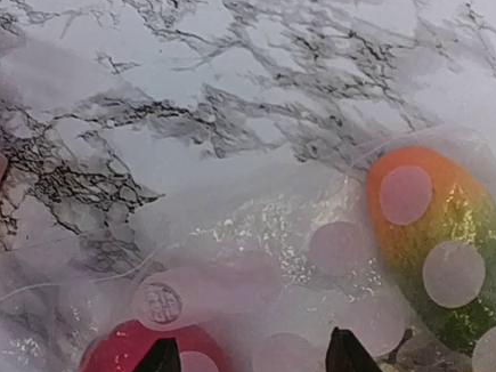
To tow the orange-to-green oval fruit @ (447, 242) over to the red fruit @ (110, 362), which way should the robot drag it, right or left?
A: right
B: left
B

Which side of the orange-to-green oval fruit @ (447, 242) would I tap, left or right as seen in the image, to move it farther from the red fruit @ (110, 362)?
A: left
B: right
A

